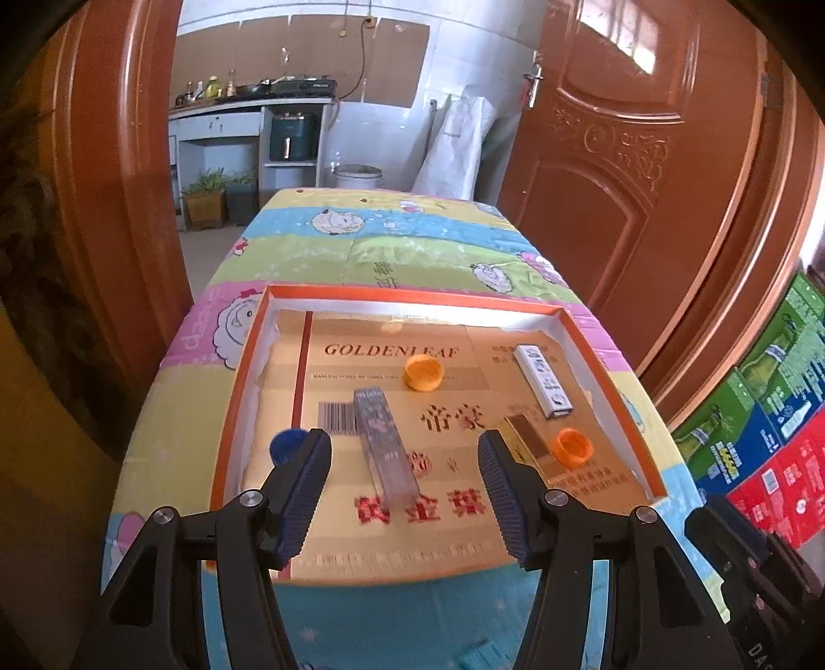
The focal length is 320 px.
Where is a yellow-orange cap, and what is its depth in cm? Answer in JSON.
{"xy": [423, 372], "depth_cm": 24.2}
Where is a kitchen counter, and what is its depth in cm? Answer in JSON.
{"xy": [246, 104], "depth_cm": 105.2}
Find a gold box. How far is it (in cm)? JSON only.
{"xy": [531, 445], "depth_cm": 19.2}
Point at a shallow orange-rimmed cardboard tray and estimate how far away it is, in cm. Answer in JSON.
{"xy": [243, 392], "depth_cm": 19.0}
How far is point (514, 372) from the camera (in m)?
0.27
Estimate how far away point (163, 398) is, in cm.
19.2
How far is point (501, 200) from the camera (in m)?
1.08
